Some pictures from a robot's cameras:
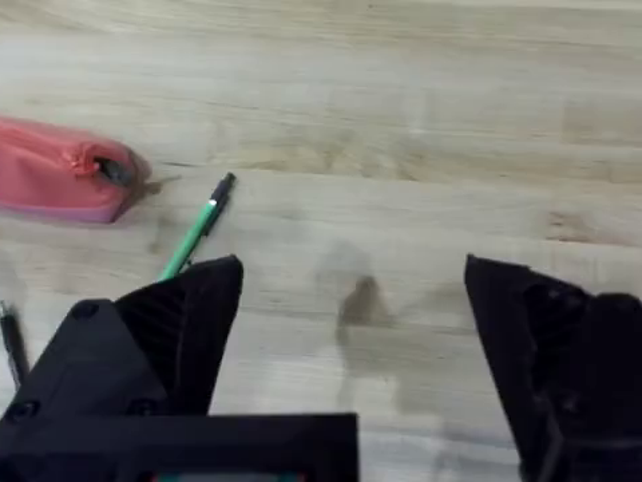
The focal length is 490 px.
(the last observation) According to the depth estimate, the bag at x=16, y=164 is 0.43 m from the camera.
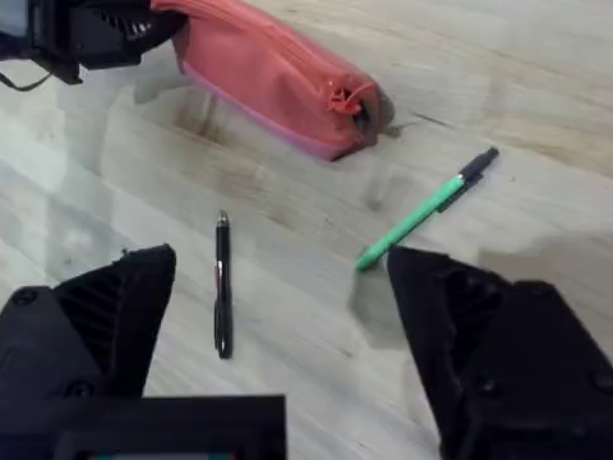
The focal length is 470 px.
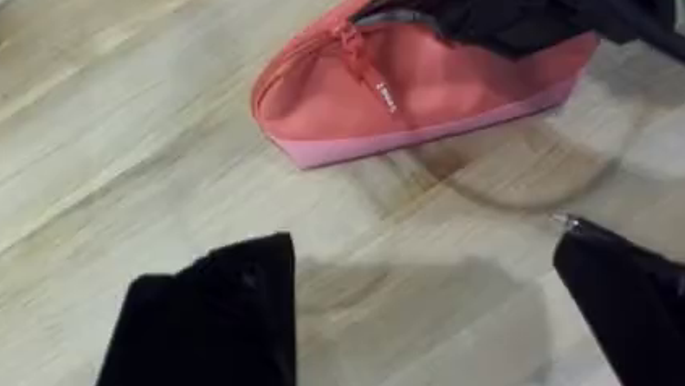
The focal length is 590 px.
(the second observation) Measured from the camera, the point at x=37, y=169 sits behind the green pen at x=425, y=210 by 0.19 m.
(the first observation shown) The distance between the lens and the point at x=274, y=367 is 0.44 m.
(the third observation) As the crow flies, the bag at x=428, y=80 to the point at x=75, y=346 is 0.31 m.
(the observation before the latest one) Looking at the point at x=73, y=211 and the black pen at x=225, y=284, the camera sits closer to the black pen at x=225, y=284.
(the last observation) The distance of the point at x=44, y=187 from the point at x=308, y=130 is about 0.21 m.
